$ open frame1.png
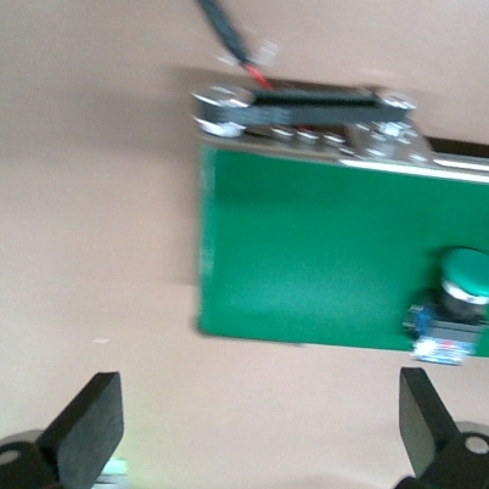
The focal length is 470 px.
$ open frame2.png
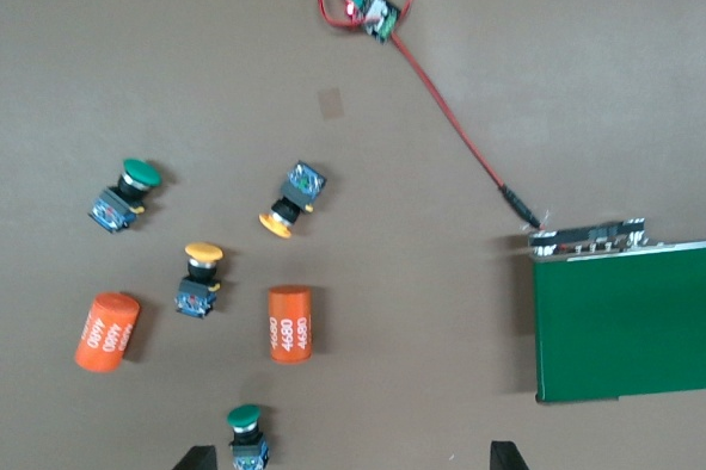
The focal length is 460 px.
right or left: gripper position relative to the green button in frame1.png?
left

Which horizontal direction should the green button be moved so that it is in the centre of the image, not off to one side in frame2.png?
right

